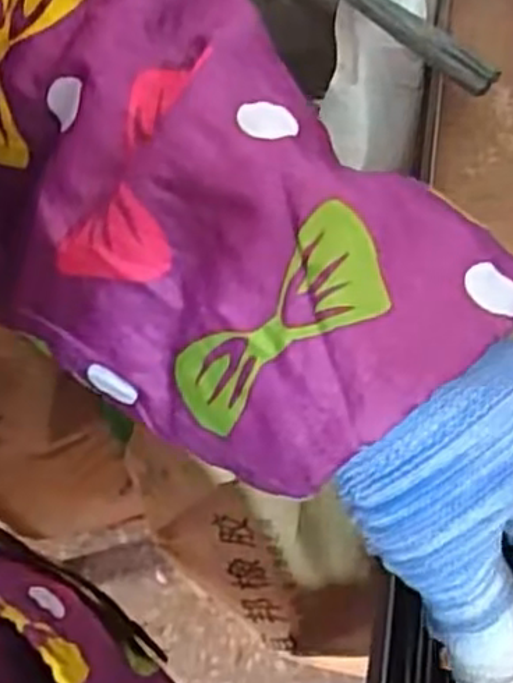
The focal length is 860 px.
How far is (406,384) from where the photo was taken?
0.198 meters

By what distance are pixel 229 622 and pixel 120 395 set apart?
0.707m

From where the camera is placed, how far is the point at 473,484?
202 mm

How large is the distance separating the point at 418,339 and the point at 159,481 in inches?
15.88

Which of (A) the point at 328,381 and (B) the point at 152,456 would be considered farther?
(B) the point at 152,456

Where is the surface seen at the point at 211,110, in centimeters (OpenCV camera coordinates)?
(-1.2, -6.0, 22.0)

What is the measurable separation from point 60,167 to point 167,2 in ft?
0.182

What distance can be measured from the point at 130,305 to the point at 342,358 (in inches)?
2.71

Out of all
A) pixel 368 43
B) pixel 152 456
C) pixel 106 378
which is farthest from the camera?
pixel 152 456

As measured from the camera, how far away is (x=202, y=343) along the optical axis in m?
0.229

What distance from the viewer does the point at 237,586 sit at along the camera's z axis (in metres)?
0.713

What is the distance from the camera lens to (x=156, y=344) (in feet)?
0.804

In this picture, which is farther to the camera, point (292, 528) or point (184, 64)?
point (292, 528)

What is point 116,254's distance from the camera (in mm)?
235

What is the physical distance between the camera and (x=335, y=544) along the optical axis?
72.3cm

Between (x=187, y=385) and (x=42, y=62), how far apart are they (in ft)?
0.332

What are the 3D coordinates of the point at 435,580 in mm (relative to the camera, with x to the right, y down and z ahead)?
(43, 56, 212)

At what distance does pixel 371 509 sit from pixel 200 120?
0.346 ft

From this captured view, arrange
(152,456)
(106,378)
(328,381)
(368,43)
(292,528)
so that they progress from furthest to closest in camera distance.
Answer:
1. (292,528)
2. (152,456)
3. (368,43)
4. (106,378)
5. (328,381)

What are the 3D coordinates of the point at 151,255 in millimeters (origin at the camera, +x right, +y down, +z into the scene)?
(-28, -24, 233)

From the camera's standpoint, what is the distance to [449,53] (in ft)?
1.303

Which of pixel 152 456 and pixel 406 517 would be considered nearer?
pixel 406 517

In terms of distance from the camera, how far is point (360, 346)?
203mm
